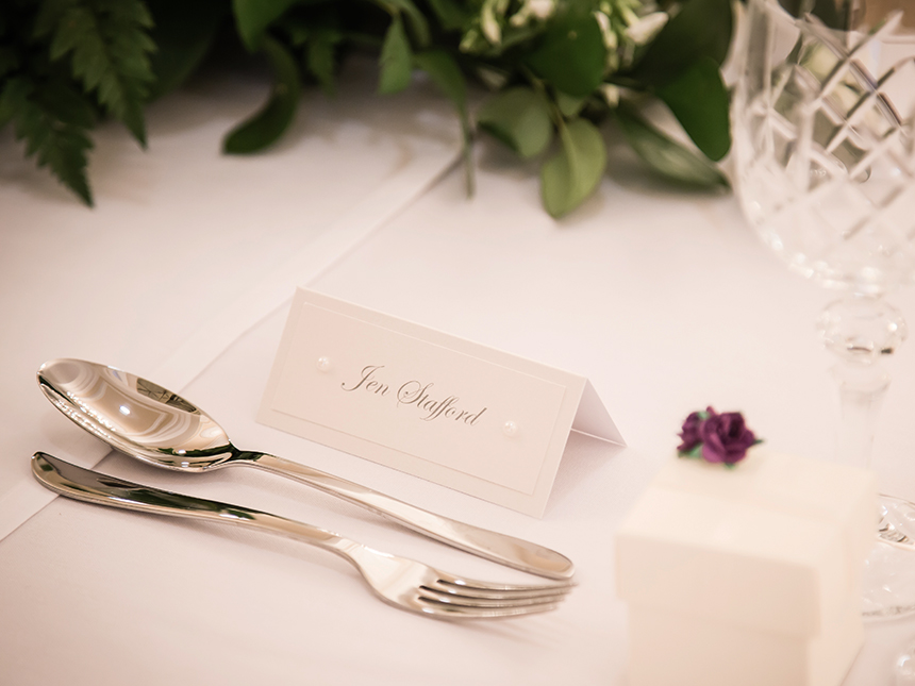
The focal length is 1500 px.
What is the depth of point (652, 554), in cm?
38.6
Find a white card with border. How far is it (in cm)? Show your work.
Location: (427, 403)
Edge pixels: (277, 357), (624, 442)
Size in pixels = sqrt((624 - 277)**2 + (442 - 357)**2) = 357 px
Real size ~ 11.8 cm
Distance from the camera = focal length * real size / size in pixels = 1500 * 11.8 / 357 = 49.6 cm
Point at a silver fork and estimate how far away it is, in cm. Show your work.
Location: (370, 562)
Edge pixels: (31, 465), (549, 609)
Size in pixels = sqrt((549 - 31)**2 + (609 - 465)**2) = 538 px
Real size ~ 16.2 cm
Distance from the camera = focal length * real size / size in pixels = 1500 * 16.2 / 538 = 45.2 cm
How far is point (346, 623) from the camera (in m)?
0.441
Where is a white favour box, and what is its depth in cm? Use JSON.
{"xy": [747, 585], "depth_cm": 38.1}
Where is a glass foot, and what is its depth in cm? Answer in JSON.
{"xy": [908, 562], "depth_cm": 45.7}
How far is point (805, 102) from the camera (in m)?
0.425
